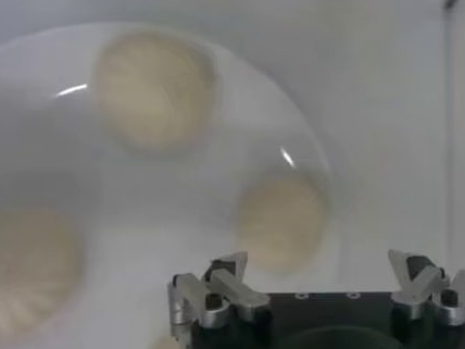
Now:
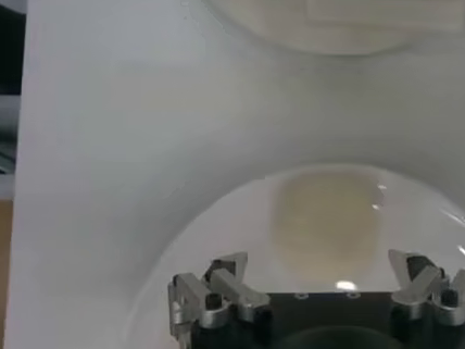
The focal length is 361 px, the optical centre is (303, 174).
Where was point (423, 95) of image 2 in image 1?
[251, 1]
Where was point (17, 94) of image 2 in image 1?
out of view
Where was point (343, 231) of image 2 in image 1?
[168, 105]
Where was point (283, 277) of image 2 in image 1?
[99, 144]
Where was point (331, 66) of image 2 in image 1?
out of view
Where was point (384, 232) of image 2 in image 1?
[208, 111]
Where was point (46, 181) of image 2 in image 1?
out of view
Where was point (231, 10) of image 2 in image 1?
out of view
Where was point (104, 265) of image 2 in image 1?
out of view
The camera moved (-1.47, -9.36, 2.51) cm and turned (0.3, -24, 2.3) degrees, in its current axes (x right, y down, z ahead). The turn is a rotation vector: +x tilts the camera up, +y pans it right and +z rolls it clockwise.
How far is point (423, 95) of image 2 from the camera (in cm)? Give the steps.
In image 1: (251, 1)
Lens distortion: small
With the camera's turn undone = (251, 1) rotated by (-0.3, 24, -2.3) degrees = (398, -2)
Parallax in y = -2 - 95 = -97 px
Pixels from centre = -2 - 174 = -176 px
Depth = (focal length × move down - pixels from centre × move ahead) / parallax = (361 × (-9.36) - (-176) × 2.51) / (-97) = (-3378.96 - (-441.76)) / (-97) = -2937.2 / (-97) = 30.3 cm
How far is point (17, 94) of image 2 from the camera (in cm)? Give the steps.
In image 1: out of view, so can't triangulate
Estimated depth ≈ 73.2 cm
